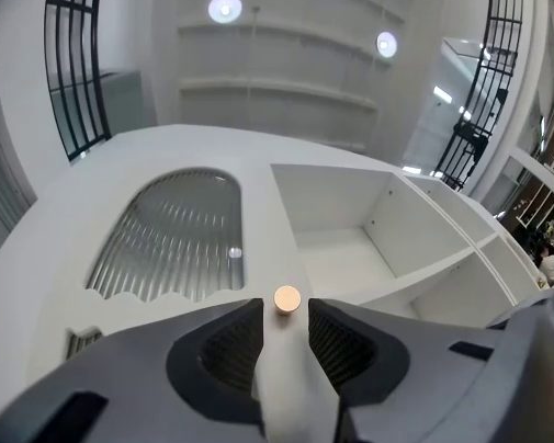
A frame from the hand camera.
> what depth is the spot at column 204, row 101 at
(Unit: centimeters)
Estimated at 310.1 cm.
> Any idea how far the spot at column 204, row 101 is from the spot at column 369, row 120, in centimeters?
Roughly 430.1 cm in a straight line.
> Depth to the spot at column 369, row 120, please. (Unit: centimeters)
Roughly 382.7 cm from the viewpoint.
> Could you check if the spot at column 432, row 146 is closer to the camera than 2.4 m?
Nope
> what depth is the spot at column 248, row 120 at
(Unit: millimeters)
Estimated at 3584 mm.
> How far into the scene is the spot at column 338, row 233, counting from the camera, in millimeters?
Roughly 555 mm.
